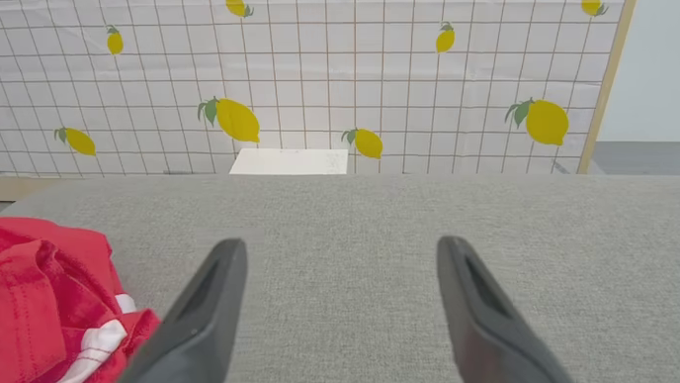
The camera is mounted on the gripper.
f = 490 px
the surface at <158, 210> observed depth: 15.6 in.
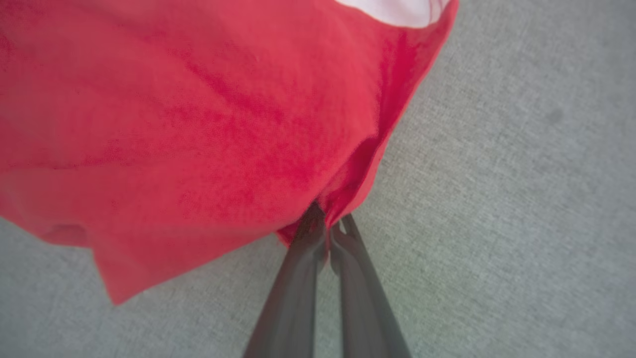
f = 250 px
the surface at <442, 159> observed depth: 4.3 in.
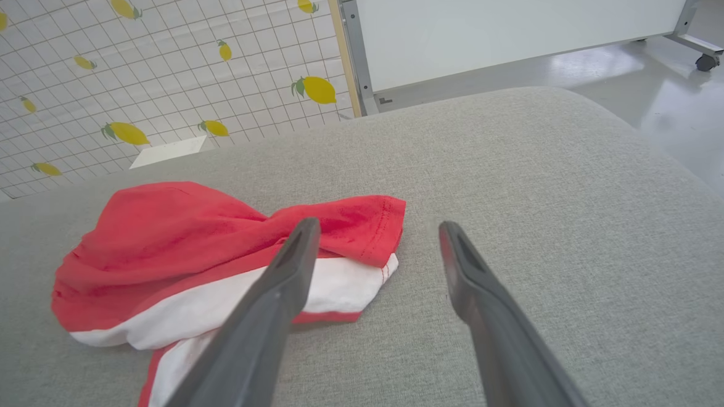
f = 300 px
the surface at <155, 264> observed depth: 8.7 in.
